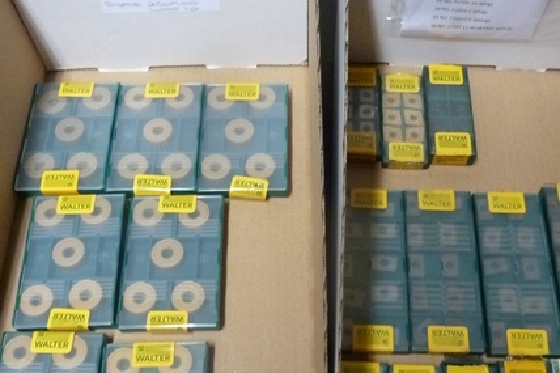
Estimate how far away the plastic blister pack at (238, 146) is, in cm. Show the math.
Edges: (269, 83), (270, 196)
True size ≈ 9.8 cm
Size in pixels = √((270 - 269)² + (196 - 83)²) = 113 px
Focal length ≈ 600 px
Depth = focal length · true size / size in pixels = 600 · 9.8 / 113 = 52.0 cm
